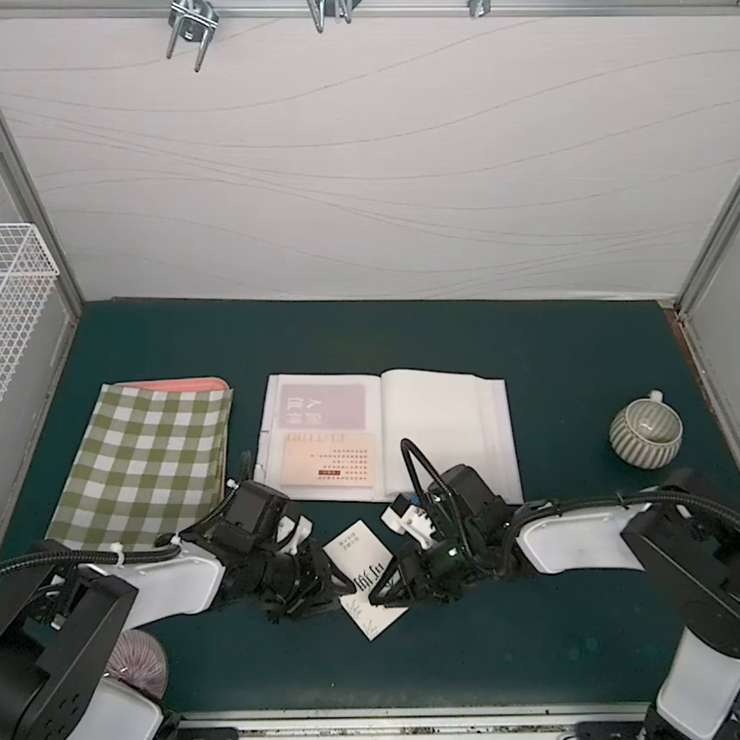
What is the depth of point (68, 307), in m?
1.23
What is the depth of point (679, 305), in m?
1.25
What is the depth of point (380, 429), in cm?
104.8
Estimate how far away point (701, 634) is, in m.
0.51
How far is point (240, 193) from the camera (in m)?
1.08
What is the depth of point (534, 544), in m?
0.68
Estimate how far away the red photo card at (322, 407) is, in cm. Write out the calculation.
True size ≈ 14.5 cm
Edges: (278, 407), (365, 407)
Size in the image = 365 - 278 = 87 px
Focal length ≈ 640 px
Depth = focal length × true size / size in the image = 640 × 14.5 / 87 = 106.7 cm
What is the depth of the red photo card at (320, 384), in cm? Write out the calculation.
True size ≈ 14.6 cm
Edges: (278, 384), (363, 383)
Size in the image = √((363 - 278)² + (384 - 383)²) = 85 px
Depth = focal length × true size / size in the image = 640 × 14.6 / 85 = 109.9 cm
